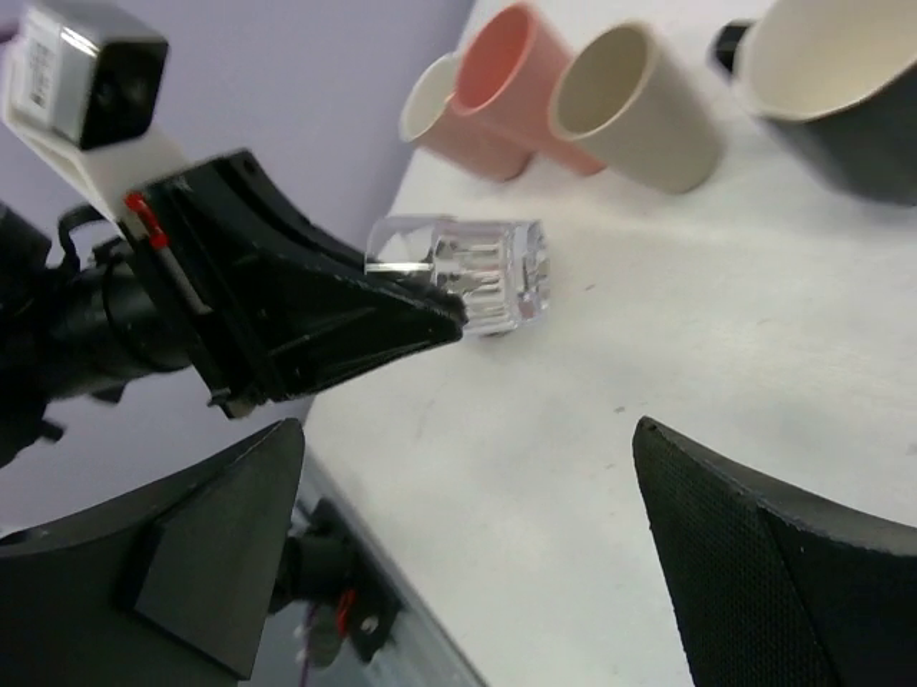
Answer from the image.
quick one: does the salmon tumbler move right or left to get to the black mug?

right

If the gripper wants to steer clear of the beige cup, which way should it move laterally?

left

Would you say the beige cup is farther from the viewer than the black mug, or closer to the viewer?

farther

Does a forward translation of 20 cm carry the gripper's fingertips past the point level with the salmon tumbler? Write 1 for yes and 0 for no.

0

